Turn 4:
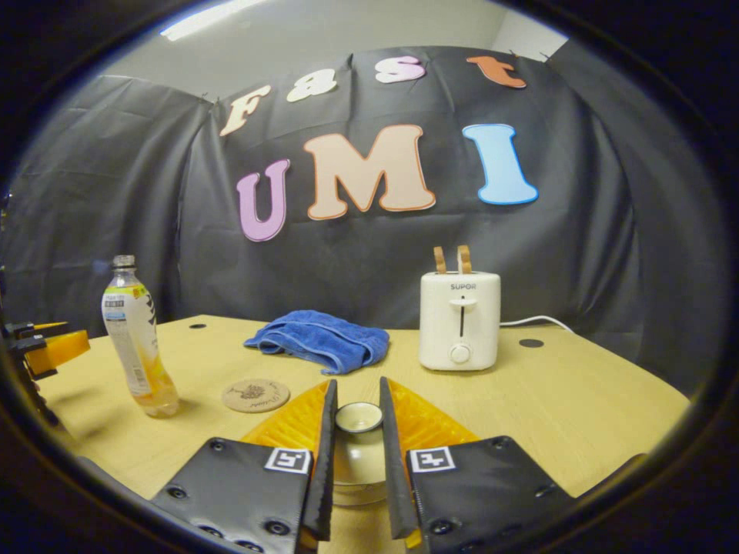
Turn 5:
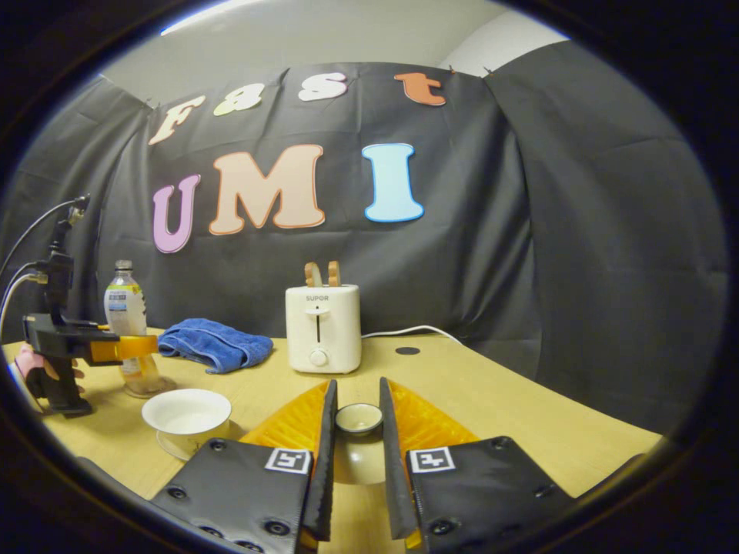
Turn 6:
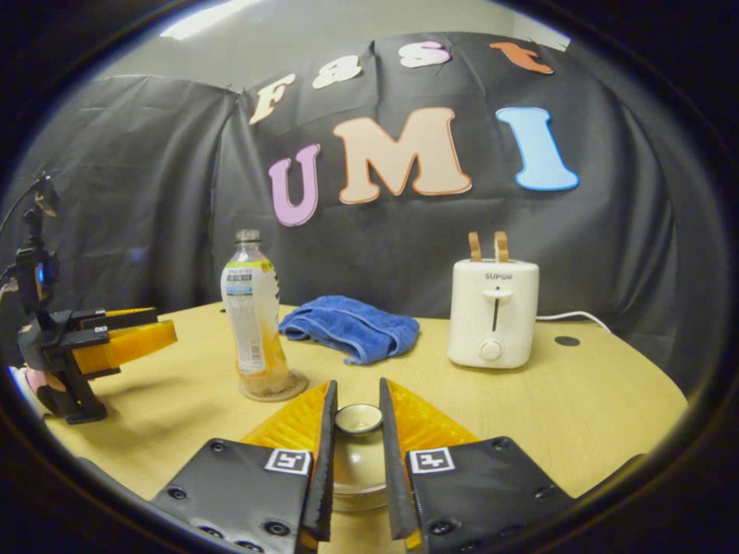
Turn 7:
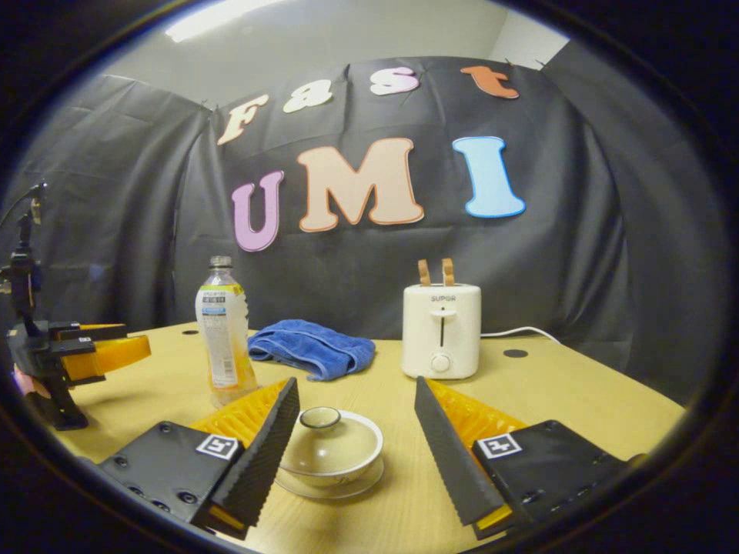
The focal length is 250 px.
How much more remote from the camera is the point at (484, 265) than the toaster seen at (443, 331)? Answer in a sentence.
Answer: From the camera, the point at (484, 265) is more distant than the toaster seen at (443, 331) by 234 mm.
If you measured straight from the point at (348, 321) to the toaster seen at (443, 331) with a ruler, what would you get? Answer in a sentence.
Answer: The 3D distance between the point at (348, 321) and the toaster seen at (443, 331) comes to 404 mm.
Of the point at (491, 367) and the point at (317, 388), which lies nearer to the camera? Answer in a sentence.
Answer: Comparing the point at (491, 367) and the point at (317, 388), the smaller distance from the camera belongs to the point at (317, 388).
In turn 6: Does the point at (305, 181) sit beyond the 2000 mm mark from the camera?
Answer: No.
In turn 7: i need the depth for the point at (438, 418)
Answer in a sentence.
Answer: Relative to the camera, the point at (438, 418) sits at a depth of 95 mm.
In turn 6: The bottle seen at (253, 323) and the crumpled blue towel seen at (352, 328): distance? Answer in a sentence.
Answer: The straight-line distance between the bottle seen at (253, 323) and the crumpled blue towel seen at (352, 328) is 216 mm.
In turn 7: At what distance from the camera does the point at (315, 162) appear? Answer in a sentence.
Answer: Along the camera's viewing axis, the point at (315, 162) is 734 mm out.
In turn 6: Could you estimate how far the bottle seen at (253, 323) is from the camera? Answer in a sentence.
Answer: The image puts the bottle seen at (253, 323) at a depth of 229 mm.
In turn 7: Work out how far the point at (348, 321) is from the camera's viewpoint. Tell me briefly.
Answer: The point at (348, 321) is at a depth of 732 mm.
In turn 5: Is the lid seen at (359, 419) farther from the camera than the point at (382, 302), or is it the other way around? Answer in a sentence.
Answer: Between the lid seen at (359, 419) and the point at (382, 302), the one lying at greater depth is the point at (382, 302).
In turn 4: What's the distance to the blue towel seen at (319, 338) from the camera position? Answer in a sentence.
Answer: The camera sees the blue towel seen at (319, 338) at a depth of 430 mm.
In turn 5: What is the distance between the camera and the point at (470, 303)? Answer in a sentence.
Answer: The distance between the lens and the point at (470, 303) is 647 mm.
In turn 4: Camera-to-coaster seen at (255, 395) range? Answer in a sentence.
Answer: The distance between the lens and the coaster seen at (255, 395) is 272 mm.
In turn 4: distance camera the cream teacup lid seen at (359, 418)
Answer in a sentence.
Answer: The distance from the camera to the cream teacup lid seen at (359, 418) is 107 mm.
